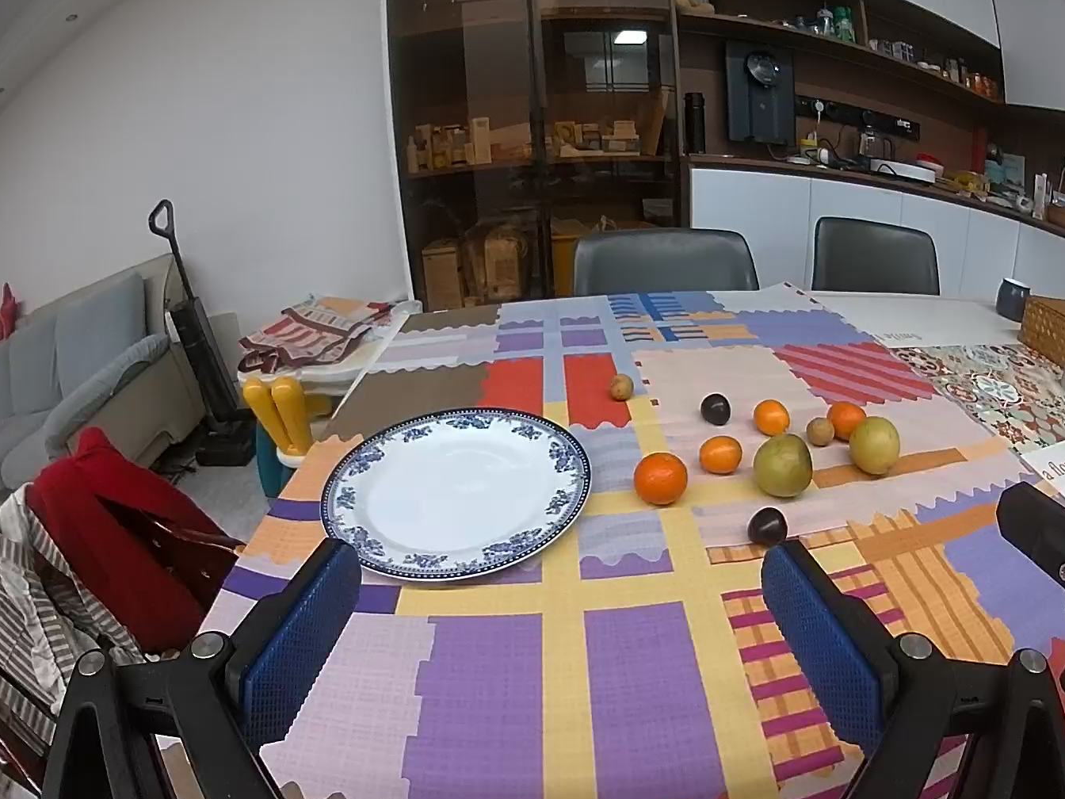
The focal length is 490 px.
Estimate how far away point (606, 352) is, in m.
0.618
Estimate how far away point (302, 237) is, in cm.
158.7
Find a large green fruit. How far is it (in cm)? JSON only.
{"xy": [784, 465], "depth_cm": 32.8}
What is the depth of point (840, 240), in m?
0.976
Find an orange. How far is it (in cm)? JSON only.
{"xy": [661, 475], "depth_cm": 34.2}
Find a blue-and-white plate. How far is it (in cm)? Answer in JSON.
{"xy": [449, 494], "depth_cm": 37.6}
